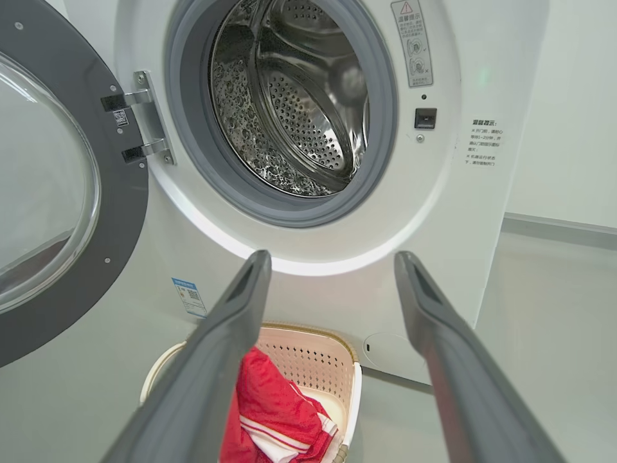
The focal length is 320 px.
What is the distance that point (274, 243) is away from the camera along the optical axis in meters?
0.512

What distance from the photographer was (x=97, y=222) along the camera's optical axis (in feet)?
1.399

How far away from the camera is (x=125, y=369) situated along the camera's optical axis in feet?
2.097

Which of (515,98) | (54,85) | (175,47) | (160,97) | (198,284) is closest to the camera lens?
(515,98)

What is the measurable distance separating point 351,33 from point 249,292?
0.322 metres

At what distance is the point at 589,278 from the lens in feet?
2.449

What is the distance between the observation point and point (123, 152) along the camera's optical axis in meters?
0.450

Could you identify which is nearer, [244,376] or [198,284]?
[244,376]

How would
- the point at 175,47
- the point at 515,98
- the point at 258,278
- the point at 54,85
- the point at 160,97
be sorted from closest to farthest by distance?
the point at 258,278, the point at 515,98, the point at 54,85, the point at 175,47, the point at 160,97

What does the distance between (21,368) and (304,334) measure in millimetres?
641

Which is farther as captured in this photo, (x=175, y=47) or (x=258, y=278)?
(x=175, y=47)

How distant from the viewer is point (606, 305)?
670 mm

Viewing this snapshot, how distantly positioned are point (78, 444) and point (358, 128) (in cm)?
81.6

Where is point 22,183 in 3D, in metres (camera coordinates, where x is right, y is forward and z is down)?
(-0.321, 0.359, -0.054)

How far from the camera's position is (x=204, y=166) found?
0.497 meters

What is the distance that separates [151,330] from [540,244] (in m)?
1.072

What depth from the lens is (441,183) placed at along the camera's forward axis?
350 millimetres

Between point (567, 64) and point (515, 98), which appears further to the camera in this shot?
point (567, 64)

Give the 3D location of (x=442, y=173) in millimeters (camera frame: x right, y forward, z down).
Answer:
(148, 350, -65)

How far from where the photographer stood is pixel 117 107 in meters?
0.436

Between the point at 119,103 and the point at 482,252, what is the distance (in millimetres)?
503

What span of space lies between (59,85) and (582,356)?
0.938m

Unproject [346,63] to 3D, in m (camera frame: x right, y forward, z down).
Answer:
(0.080, 0.685, -0.353)
